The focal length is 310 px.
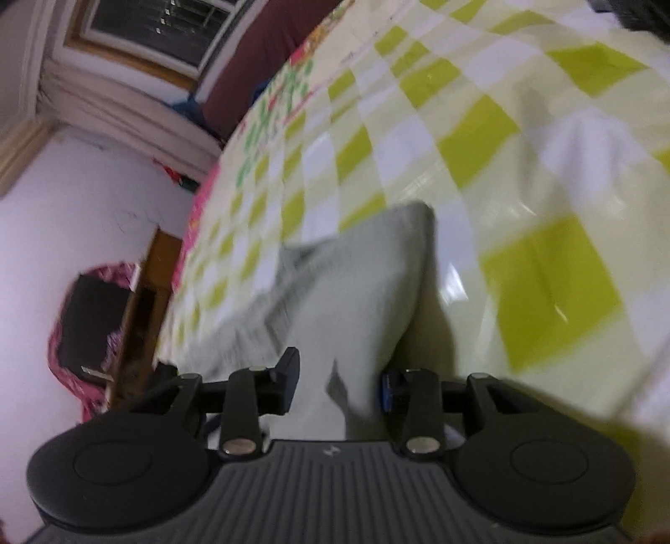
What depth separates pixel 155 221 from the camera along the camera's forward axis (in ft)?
7.080

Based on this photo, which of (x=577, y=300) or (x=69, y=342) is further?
(x=69, y=342)

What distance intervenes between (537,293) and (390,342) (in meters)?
0.069

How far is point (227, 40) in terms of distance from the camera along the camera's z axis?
1.627 metres

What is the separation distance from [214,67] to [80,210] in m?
1.447

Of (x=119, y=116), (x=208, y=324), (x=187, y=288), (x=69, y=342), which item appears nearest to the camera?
(x=208, y=324)

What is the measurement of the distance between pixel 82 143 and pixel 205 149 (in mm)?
1208

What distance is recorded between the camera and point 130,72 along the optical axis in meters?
1.683

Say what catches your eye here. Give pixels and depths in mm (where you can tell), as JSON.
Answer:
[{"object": "pants", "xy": [347, 293]}, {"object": "check bed", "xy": [544, 168], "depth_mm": 119}]

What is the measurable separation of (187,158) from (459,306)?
2.564 metres

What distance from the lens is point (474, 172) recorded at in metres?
0.160

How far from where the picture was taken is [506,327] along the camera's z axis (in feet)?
0.384

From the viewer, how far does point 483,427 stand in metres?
0.062

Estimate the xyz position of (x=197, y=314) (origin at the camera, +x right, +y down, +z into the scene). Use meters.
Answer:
(-0.253, 0.062, 0.560)

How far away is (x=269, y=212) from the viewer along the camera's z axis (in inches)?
17.29

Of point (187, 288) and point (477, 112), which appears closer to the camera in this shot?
point (477, 112)

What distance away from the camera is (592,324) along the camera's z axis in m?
0.084

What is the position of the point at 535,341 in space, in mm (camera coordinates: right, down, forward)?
(82, 24, 104)
